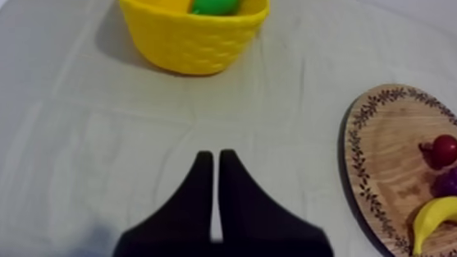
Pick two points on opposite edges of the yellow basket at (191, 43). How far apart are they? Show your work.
Real size ≈ 18.0 cm
Edge pixels: (123, 11), (268, 11)
Apparent size = 268 - 123 = 145 px
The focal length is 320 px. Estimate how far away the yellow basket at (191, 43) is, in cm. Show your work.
Depth = focal length · real size / apparent size = 320 · 18.0 / 145 = 39.7 cm
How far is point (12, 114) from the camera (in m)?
0.381
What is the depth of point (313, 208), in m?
0.353
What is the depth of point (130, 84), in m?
0.438
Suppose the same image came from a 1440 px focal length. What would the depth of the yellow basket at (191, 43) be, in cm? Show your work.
Depth = focal length · real size / apparent size = 1440 · 18.0 / 145 = 178.8 cm
